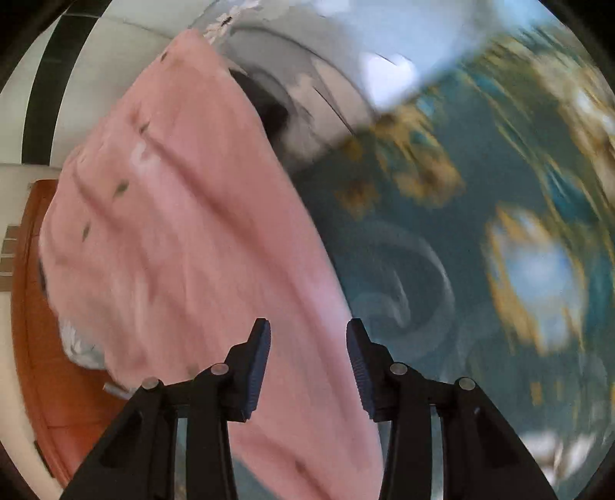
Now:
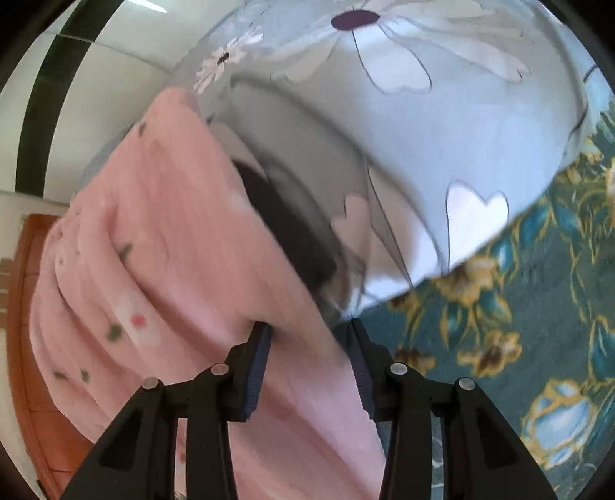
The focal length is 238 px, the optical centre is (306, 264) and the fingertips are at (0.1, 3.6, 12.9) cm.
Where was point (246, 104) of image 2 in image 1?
[242, 42]
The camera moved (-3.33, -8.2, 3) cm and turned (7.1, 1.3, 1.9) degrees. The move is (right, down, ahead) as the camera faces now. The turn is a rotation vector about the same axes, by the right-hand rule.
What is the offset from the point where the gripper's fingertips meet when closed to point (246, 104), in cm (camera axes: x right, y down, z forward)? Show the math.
Match in image 1: (242, 42)
Lens distortion: too large to triangulate
Depth ≈ 14.6 cm
Right of the camera ≈ -4.5 cm
Down from the camera ≈ -12.1 cm
From the fingertips = (right, down, depth) - fingertips = (-4.5, -12.1, 14.6) - (0.1, 3.6, 12.9) = (-4.6, -15.7, 1.7) cm
Between the fingers? no
